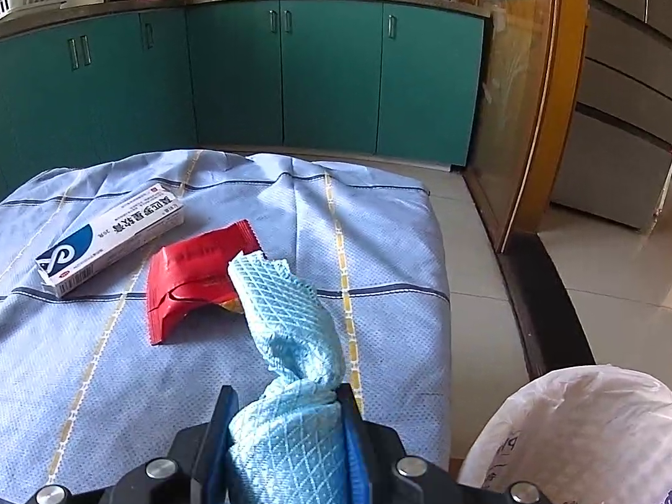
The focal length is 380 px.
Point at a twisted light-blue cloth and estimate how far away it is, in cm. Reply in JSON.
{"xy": [294, 394], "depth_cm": 10.1}
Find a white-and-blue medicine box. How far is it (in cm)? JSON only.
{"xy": [111, 243], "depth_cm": 27.7}
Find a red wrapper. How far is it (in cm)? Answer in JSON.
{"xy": [195, 283], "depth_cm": 22.6}
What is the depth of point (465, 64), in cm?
122.7
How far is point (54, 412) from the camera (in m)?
0.184
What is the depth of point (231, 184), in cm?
38.1
